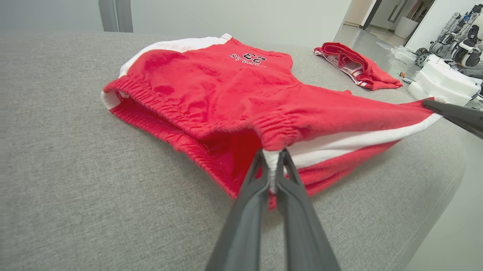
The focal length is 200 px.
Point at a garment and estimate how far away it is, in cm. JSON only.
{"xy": [361, 69], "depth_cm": 44.3}
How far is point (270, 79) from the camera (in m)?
0.30
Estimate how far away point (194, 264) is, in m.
0.13
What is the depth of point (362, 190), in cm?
22.3
